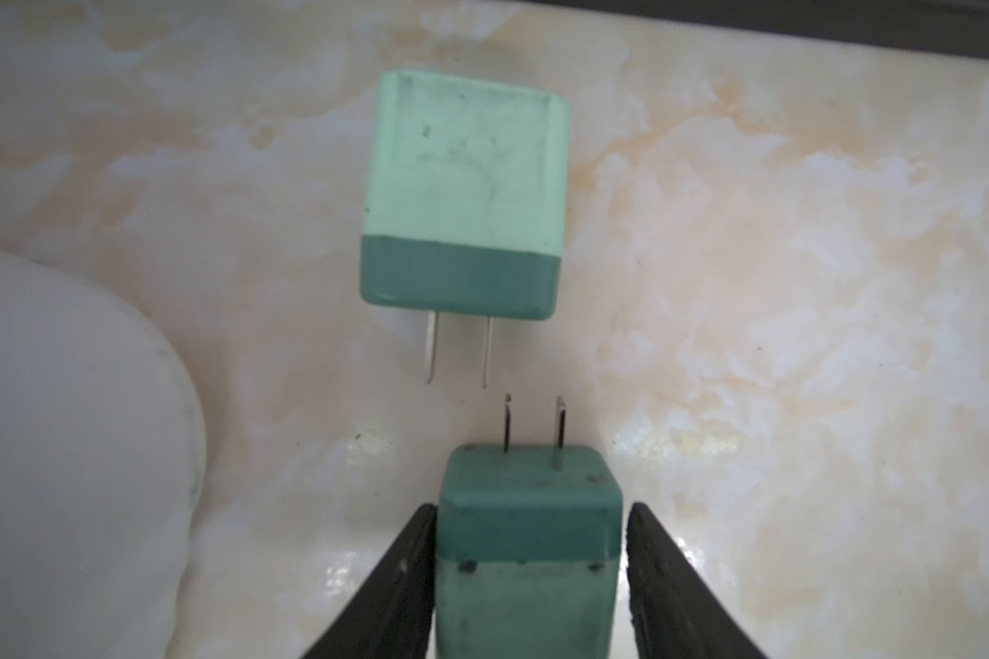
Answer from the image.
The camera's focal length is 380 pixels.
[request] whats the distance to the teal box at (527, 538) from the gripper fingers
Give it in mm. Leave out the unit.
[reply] 17
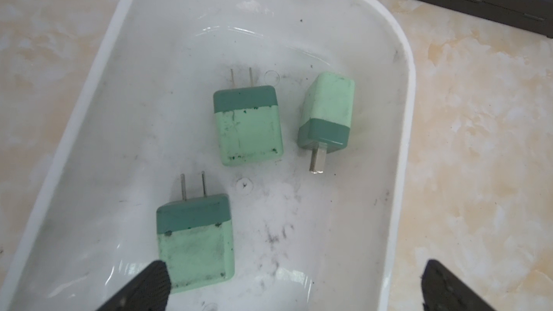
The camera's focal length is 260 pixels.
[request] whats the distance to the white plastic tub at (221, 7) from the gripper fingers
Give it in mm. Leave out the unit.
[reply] 168
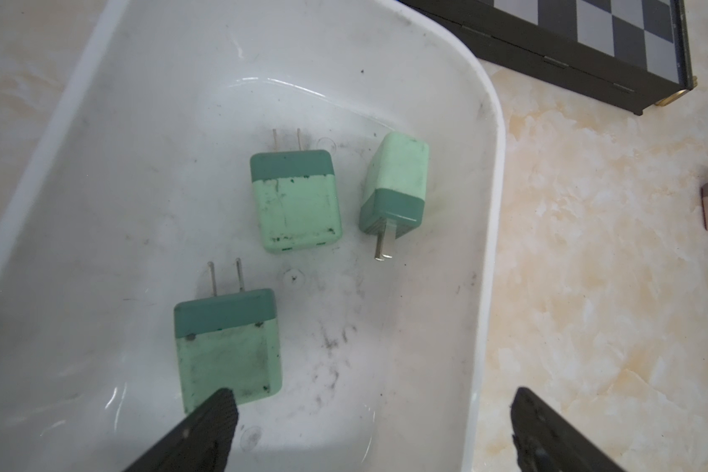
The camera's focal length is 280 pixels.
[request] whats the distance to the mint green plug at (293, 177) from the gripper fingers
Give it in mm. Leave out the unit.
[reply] 103
